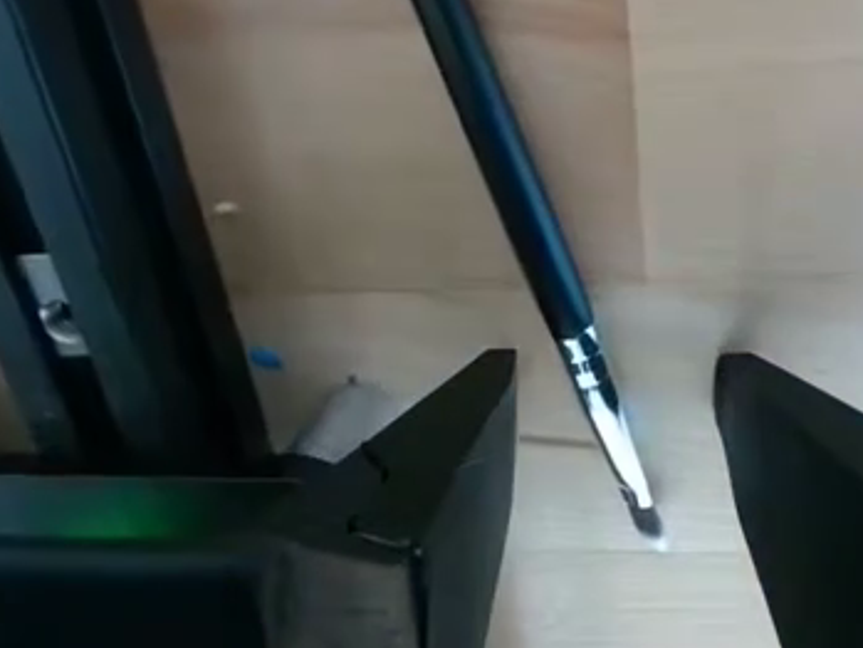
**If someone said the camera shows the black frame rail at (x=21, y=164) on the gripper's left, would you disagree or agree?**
Agree

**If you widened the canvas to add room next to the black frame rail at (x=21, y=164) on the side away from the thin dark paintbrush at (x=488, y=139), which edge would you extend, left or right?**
Left

